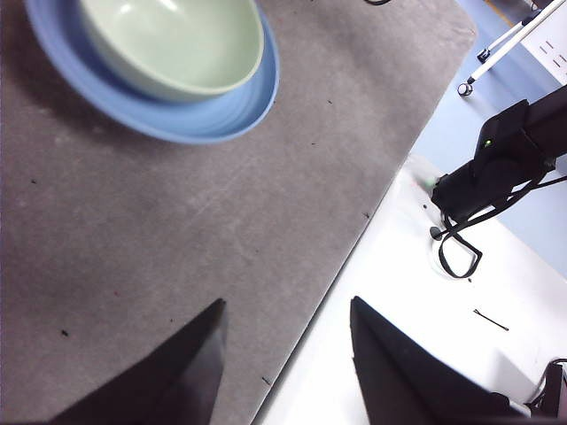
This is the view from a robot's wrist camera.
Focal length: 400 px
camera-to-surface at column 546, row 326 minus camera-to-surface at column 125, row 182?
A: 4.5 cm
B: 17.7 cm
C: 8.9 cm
B
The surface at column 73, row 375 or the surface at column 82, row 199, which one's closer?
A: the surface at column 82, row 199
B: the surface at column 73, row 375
B
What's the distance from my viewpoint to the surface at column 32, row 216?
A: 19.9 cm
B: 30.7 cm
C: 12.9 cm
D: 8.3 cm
B
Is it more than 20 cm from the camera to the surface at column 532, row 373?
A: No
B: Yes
B
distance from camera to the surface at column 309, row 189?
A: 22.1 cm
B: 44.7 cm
B
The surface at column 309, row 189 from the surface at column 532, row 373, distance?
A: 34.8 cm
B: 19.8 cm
A
